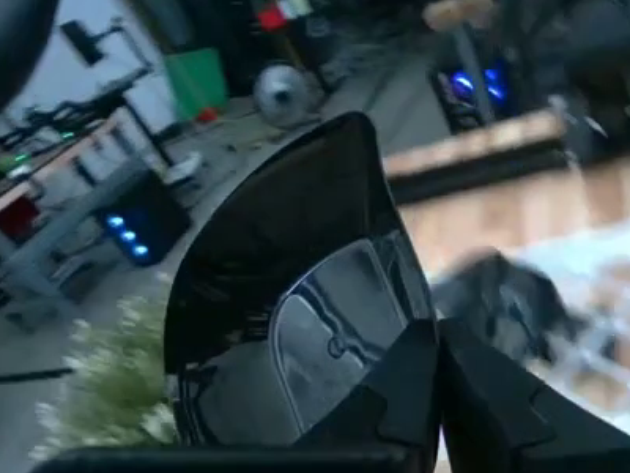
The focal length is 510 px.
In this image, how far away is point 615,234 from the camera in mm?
498

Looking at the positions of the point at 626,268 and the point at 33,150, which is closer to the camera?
the point at 626,268

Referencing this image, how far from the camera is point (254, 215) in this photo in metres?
0.134

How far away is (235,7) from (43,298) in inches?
124.74

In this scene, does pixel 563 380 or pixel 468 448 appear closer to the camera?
pixel 468 448

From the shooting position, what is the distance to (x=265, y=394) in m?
0.134

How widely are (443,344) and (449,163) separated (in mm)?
744

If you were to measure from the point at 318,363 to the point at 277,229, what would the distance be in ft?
0.115

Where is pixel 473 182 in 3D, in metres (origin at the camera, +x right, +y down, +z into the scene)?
(0.230, -0.079, 0.719)

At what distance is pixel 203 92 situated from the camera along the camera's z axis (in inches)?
217.87

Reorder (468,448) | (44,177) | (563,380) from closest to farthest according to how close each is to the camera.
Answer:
(468,448) → (563,380) → (44,177)

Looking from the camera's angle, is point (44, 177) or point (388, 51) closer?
point (44, 177)

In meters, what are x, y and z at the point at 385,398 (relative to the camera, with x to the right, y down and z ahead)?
(0.010, 0.022, 0.069)

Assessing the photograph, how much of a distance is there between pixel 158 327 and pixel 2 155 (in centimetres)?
394.9

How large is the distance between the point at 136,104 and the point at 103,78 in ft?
1.206

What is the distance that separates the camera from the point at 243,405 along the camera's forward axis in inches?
5.40

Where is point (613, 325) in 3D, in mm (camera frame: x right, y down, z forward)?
(261, 78, 412)

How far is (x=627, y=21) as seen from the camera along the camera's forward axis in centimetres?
54.1

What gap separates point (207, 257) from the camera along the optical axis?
0.139 m

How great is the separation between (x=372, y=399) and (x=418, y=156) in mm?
865

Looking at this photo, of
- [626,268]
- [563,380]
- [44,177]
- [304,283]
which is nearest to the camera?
[304,283]

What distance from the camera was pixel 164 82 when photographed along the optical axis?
5.361 metres

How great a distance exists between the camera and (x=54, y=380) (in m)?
2.993
